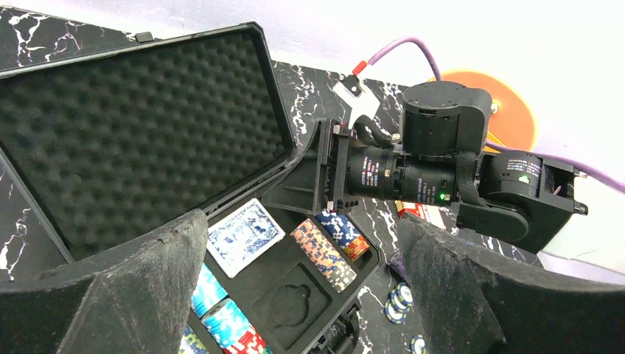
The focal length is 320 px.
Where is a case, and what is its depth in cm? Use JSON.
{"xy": [146, 134], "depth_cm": 37.4}
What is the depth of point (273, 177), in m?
0.487
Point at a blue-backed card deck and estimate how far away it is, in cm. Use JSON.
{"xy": [246, 232], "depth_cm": 41.4}
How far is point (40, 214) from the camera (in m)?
0.292
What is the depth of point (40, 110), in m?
0.302
